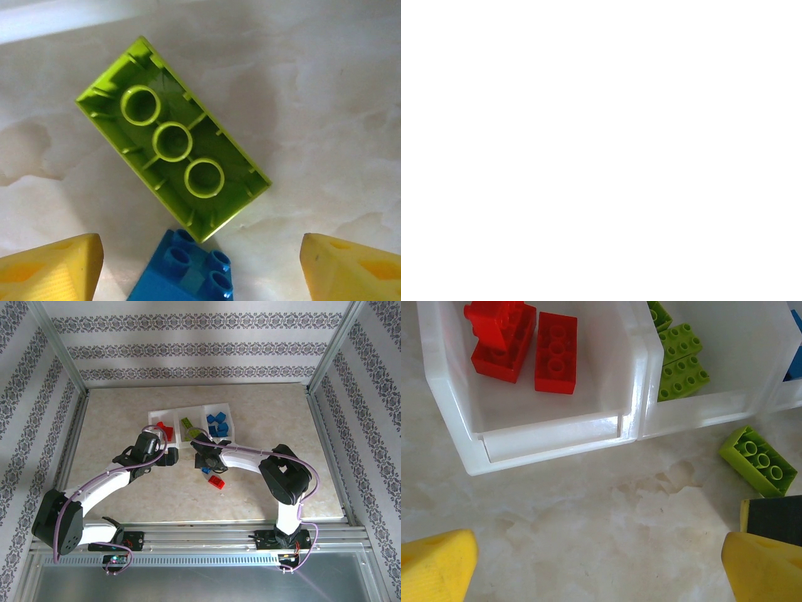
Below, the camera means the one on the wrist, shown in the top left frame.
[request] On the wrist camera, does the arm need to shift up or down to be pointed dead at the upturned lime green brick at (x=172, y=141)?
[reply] up
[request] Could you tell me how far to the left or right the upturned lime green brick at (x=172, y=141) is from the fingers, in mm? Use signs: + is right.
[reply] -11
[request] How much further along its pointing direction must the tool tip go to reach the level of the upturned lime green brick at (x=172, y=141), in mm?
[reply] 20
